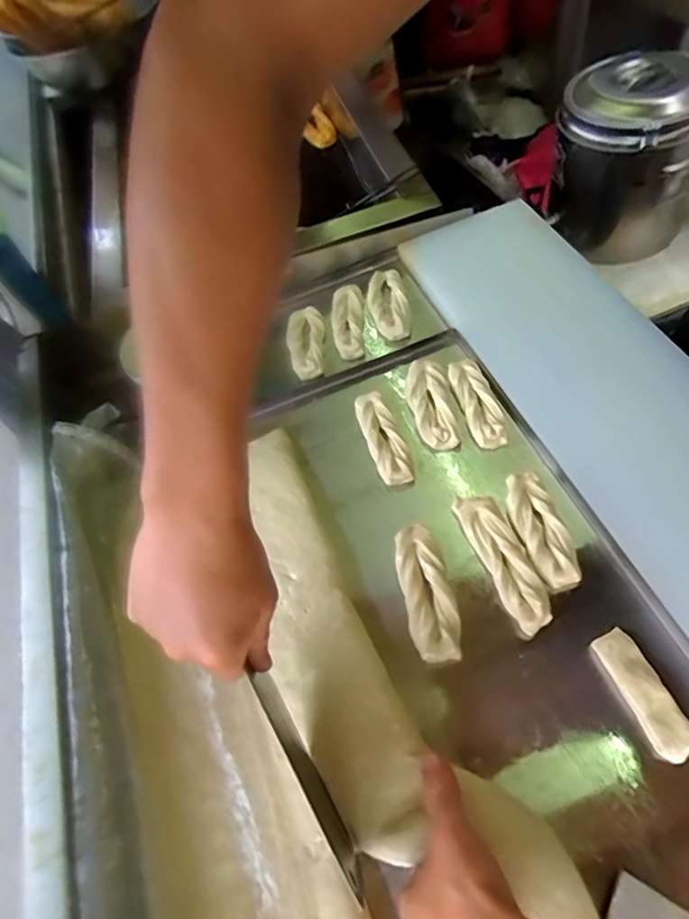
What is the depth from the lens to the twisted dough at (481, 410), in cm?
59.6
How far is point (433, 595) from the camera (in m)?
0.476
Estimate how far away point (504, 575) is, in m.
0.484
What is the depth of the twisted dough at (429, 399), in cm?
60.3
